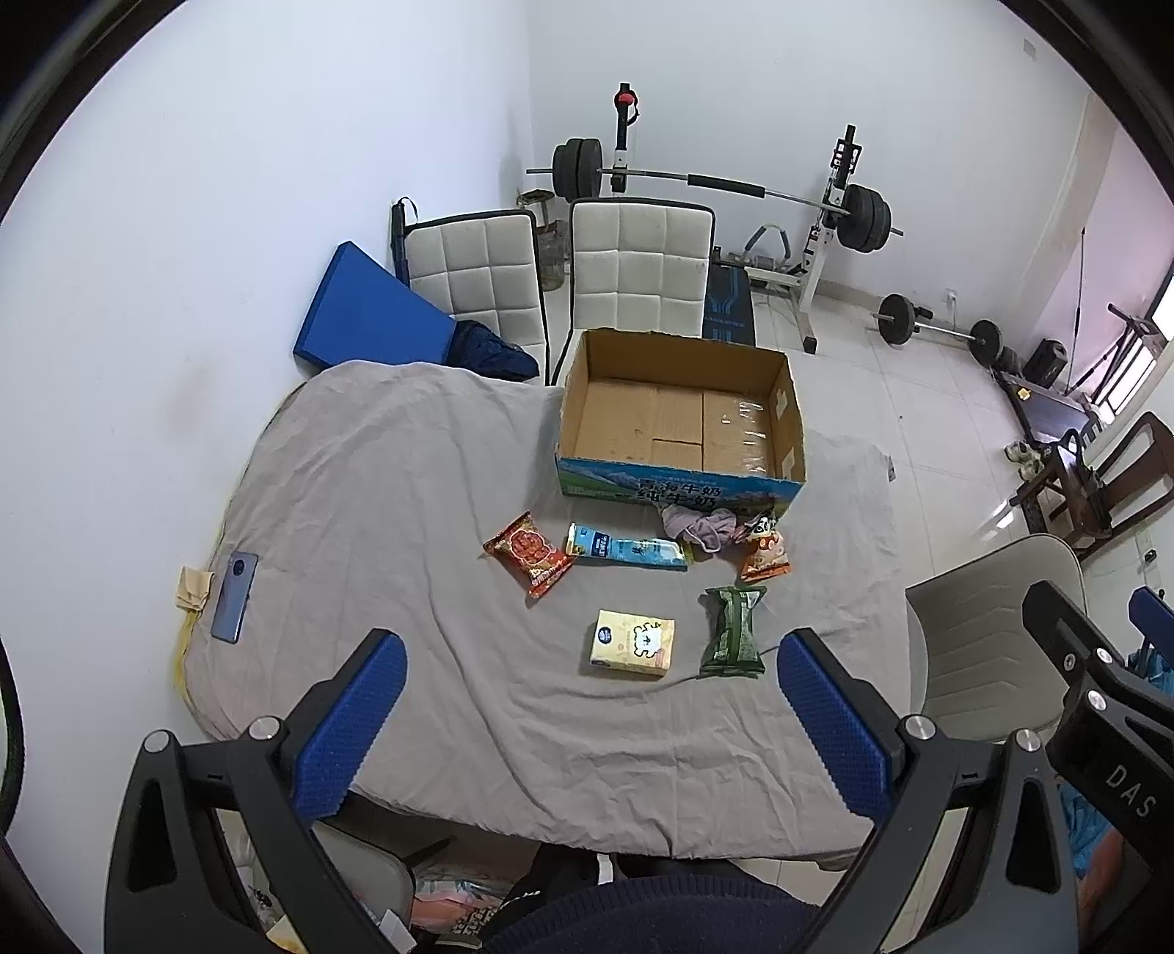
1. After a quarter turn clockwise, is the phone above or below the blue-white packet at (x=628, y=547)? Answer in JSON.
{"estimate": "above"}
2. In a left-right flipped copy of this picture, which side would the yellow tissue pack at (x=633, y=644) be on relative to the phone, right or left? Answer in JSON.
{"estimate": "left"}
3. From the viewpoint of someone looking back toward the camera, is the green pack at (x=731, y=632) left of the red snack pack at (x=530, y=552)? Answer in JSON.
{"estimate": "yes"}
